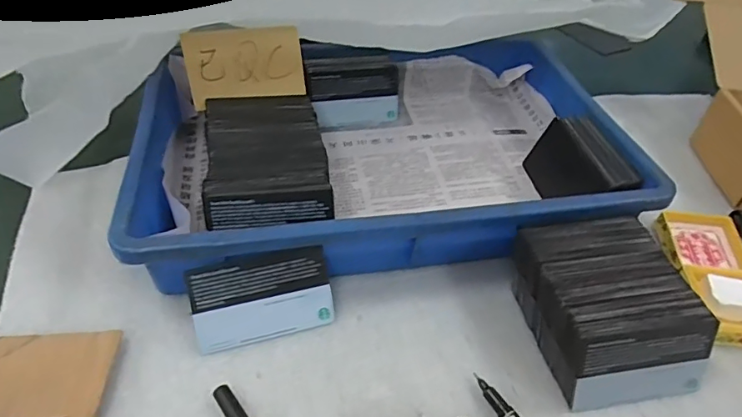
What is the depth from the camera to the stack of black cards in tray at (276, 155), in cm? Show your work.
Edges: (267, 97), (267, 226)
Real size across the line of sight ≈ 10.1 cm
Size in the image = 226 - 97 = 129 px
Focal length ≈ 510 px
Distance = focal length · real size / size in the image = 510 · 10.1 / 129 = 39.9 cm
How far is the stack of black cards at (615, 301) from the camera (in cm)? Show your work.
Edges: (524, 318), (716, 319)
Real size across the line of sight ≈ 12.0 cm
Size in the image = √((716 - 524)² + (319 - 318)²) = 192 px
Distance = focal length · real size / size in the image = 510 · 12.0 / 192 = 31.9 cm
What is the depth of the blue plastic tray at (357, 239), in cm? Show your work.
Edges: (111, 221), (674, 185)
Real size across the line of sight ≈ 46.0 cm
Size in the image = √((674 - 111)² + (221 - 185)²) = 564 px
Distance = focal length · real size / size in the image = 510 · 46.0 / 564 = 41.6 cm
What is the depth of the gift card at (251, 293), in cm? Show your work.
Edges: (191, 313), (329, 281)
Real size across the line of sight ≈ 9.0 cm
Size in the image = √((329 - 191)² + (313 - 281)²) = 142 px
Distance = focal length · real size / size in the image = 510 · 9.0 / 142 = 32.3 cm
